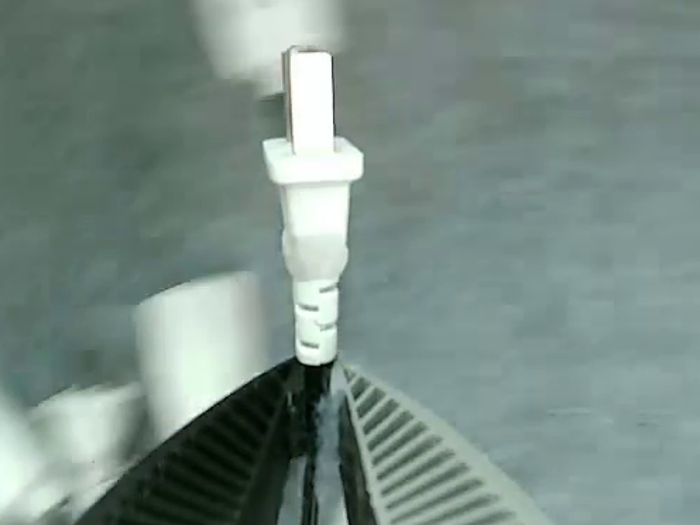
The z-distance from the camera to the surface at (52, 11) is 216mm.
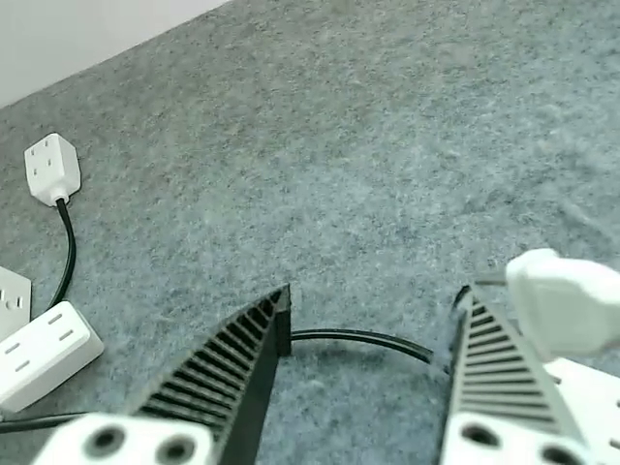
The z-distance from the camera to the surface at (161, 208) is 263mm.
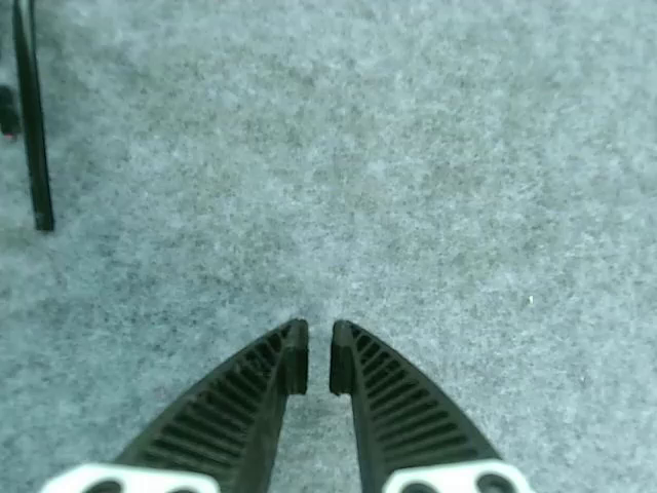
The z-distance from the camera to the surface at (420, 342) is 135mm.
